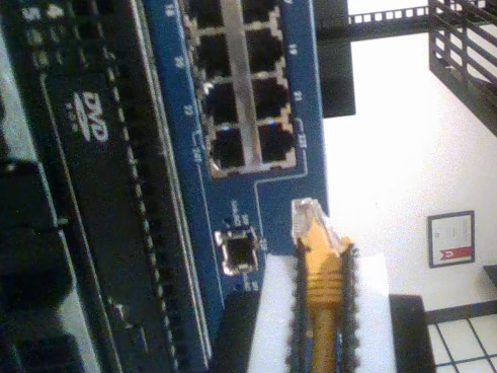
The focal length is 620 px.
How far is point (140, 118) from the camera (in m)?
0.162
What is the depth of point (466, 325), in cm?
384.7
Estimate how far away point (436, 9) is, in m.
0.608
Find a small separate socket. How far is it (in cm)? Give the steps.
Location: (239, 244)
Endpoints: (221, 254), (258, 247)
Size in pixels = √((258 − 221)² + (254 − 247)²) = 38 px
Physical size ≈ 1.2 cm
Depth = focal length × physical size / size in pixels = 620 × 1.2 / 38 = 19.6 cm
